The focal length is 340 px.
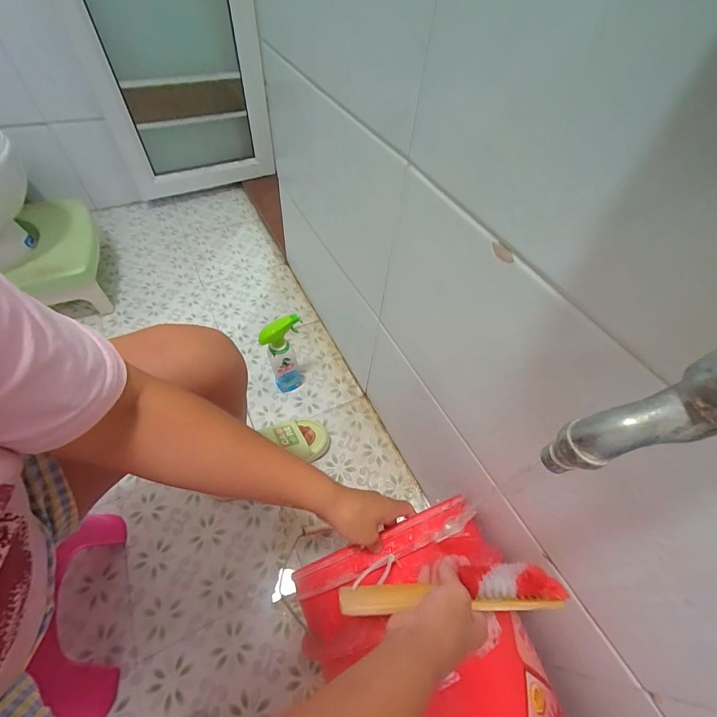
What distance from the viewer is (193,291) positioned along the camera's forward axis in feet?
3.79

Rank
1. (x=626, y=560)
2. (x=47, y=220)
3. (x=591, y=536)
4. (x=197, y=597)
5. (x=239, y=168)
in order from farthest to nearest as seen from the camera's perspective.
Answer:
(x=239, y=168)
(x=47, y=220)
(x=197, y=597)
(x=591, y=536)
(x=626, y=560)

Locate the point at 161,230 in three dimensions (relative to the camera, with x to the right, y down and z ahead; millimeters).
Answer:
(-808, -525, 1383)

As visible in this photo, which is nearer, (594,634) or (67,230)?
(594,634)

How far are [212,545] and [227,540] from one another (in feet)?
0.10

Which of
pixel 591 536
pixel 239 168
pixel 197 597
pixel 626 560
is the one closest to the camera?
pixel 626 560

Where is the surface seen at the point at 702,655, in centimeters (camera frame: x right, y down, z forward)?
(30.5, 26.4, 30.0)

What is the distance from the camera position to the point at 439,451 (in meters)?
0.87

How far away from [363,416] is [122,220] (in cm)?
137.0

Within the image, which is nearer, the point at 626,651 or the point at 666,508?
the point at 666,508

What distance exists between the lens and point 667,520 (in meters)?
0.28

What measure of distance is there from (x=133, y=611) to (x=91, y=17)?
1.74 metres

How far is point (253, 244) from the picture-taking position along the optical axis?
131.4cm

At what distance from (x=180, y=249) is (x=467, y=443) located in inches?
50.22

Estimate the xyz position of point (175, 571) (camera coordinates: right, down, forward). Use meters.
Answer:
(-0.360, 0.419, 0.664)

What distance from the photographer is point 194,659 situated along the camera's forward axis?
593 mm

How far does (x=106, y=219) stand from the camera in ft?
4.50

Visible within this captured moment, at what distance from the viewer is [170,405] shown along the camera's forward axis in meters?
0.29

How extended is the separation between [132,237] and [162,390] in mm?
1361

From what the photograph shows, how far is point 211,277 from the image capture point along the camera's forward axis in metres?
1.21

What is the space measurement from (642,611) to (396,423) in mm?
598

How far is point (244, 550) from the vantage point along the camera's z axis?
0.69 m

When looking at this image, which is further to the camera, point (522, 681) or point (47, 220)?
point (47, 220)
